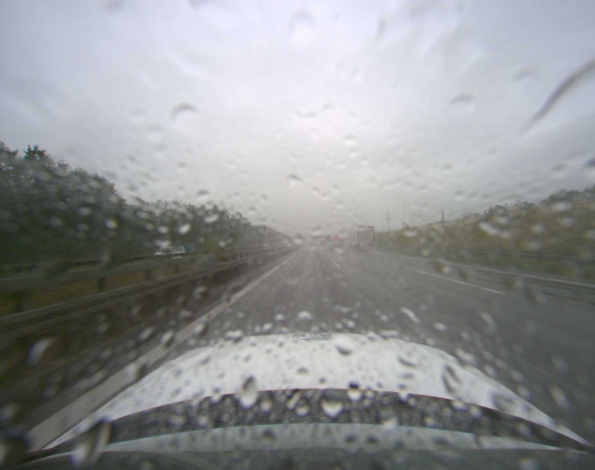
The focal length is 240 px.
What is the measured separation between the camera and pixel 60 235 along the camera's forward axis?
30.7 m

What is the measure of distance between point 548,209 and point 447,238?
10261 millimetres

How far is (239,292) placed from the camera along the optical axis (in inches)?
304

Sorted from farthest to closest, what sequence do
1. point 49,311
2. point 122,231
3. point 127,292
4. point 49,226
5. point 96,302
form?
point 122,231 → point 49,226 → point 127,292 → point 96,302 → point 49,311

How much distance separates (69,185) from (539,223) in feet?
157

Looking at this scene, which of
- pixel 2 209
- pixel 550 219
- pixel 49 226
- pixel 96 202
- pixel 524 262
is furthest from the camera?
pixel 96 202

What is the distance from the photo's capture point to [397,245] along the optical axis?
3500 cm

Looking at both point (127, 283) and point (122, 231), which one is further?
point (122, 231)

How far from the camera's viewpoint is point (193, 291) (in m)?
7.80

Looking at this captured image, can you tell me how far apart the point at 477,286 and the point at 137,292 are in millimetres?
9714

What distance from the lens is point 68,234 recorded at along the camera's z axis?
32953 millimetres

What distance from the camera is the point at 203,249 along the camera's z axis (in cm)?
997

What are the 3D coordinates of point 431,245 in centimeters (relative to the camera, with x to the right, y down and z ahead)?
(1757, 144, 3106)

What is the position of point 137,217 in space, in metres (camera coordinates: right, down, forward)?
(-28.22, -2.93, 44.93)

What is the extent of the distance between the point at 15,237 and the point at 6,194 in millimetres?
4092

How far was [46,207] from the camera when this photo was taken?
94.9 feet

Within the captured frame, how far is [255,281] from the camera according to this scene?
9.98m

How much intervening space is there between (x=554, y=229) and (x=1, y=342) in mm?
26061

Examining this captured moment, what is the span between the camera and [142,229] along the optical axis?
1731 inches

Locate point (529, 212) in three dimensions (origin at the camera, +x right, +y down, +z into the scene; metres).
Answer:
(22.88, -2.20, 22.96)

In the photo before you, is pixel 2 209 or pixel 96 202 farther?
pixel 96 202

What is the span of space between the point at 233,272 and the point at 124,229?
118ft

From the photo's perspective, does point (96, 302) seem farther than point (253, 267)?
No
